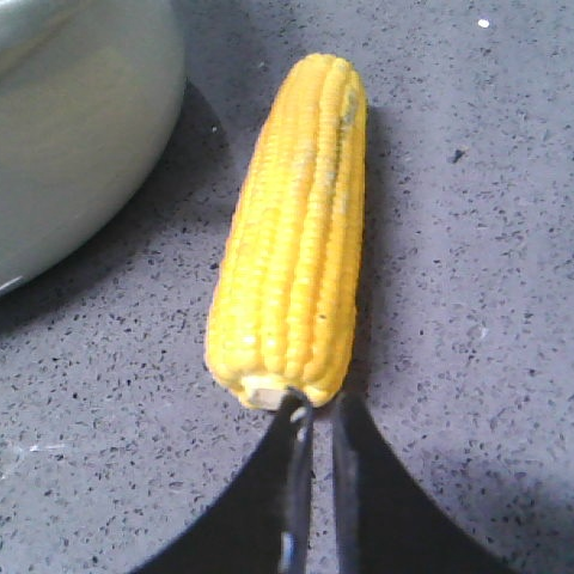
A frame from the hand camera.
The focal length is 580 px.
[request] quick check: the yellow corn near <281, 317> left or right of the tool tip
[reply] Relative to the gripper, the yellow corn near <281, 317> is on the left.
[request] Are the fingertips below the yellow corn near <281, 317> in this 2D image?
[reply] Yes.
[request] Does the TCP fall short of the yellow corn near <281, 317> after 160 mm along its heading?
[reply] No
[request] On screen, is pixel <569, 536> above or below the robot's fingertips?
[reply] Pixel <569, 536> appears below the robot's fingertips in the photo.
